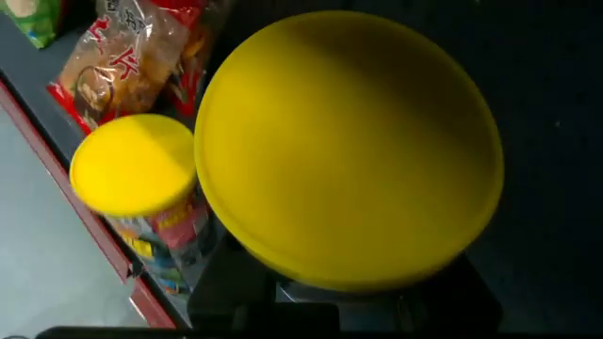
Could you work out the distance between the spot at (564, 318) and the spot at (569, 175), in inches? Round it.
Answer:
It comes to 7 in.
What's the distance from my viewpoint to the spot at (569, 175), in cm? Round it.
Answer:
Around 26 cm.
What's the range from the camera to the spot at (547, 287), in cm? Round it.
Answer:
Somewhere near 34 cm.
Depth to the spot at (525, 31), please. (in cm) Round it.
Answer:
Approximately 23 cm.
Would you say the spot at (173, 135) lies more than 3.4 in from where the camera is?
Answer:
yep
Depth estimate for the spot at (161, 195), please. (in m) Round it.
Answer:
Somewhere near 0.17 m.
